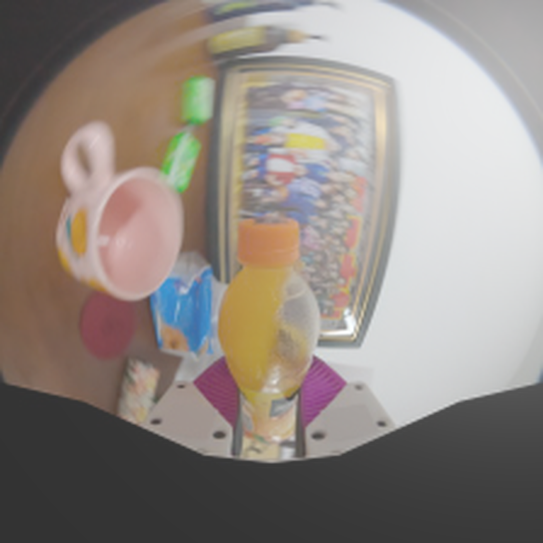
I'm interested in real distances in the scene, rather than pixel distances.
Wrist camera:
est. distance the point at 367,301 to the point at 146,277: 0.404 m
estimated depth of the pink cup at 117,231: 0.168 m
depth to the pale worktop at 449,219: 0.347 m
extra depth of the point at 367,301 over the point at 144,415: 0.200 m
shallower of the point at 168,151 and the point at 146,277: the point at 146,277
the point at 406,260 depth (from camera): 0.406 m
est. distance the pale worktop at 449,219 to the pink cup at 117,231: 0.600 m
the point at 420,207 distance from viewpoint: 0.358 m
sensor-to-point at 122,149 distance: 0.158 m
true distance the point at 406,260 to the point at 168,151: 0.497 m
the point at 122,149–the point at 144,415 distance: 0.360 m
